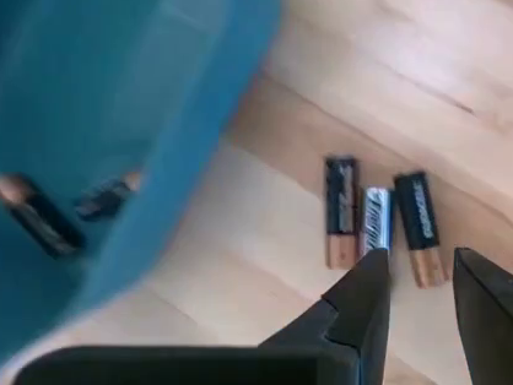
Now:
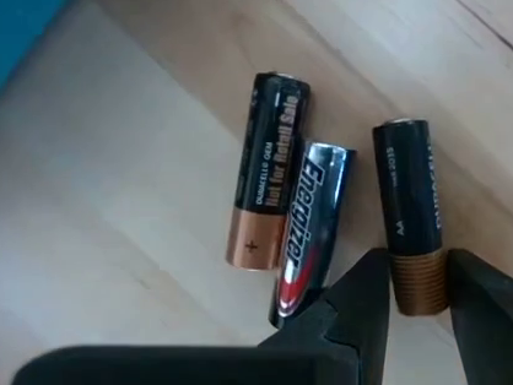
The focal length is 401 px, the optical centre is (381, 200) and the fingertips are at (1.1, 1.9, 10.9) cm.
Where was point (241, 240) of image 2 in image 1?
[334, 254]
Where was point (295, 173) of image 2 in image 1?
[361, 208]
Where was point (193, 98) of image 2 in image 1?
[290, 180]
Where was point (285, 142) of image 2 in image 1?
[349, 192]
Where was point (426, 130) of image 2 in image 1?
[423, 174]
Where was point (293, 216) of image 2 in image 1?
[367, 233]
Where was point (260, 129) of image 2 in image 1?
[333, 188]
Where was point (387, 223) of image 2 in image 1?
[406, 233]
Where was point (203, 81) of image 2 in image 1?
[294, 169]
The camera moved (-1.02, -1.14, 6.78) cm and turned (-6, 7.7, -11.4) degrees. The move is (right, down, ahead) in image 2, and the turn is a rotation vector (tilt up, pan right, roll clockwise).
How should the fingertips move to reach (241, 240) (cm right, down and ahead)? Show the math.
Same point in image 1: (334, 254)
Lens distortion: small
With the camera's turn undone = (334, 254) rotated by (6, -7.7, 11.4) degrees = (273, 197)
Shift in y = 197 - 240 = -43 px
Pixels from centre = 197 - 200 = -3 px
Depth = (focal length × move down - pixels from centre × move ahead) / shift = (401 × (-1.14) - (-3) × 6.78) / (-43) = (-457.14 - (-20.34)) / (-43) = -436.8 / (-43) = 10.2 cm
Right of the camera = (x - centre x) × depth / focal length = (241 - 381) × 10.2 / 401 = -3.6 cm
Down from the camera = (y - centre y) × depth / focal length = (240 - 200) × 10.2 / 401 = 1.0 cm
From the fingertips = (right, down, depth) - fingertips = (-3.6, 1.0, 10.2) - (1.1, 1.9, 10.9) = (-4.7, -0.9, -0.7) cm
Is that point where the fingertips would close? maybe
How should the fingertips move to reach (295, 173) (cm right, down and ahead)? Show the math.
Same point in image 1: (361, 208)
Lens distortion: small
With the camera's turn undone = (361, 208) rotated by (6, -7.7, 11.4) degrees = (309, 156)
Shift in y = 156 - 173 = -17 px
Pixels from centre = 156 - 200 = -44 px
Depth = (focal length × move down - pixels from centre × move ahead) / shift = (401 × (-1.14) - (-44) × 6.78) / (-17) = (-457.14 - (-298.32)) / (-17) = -158.82 / (-17) = 9.3 cm
Right of the camera = (x - centre x) × depth / focal length = (295 - 381) × 9.3 / 401 = -2.0 cm
Down from the camera = (y - centre y) × depth / focal length = (173 - 200) × 9.3 / 401 = -0.6 cm
From the fingertips = (right, down, depth) - fingertips = (-2.0, -0.6, 9.3) - (1.1, 1.9, 10.9) = (-3.1, -2.5, -1.6) cm
Is that point where the fingertips would close? no
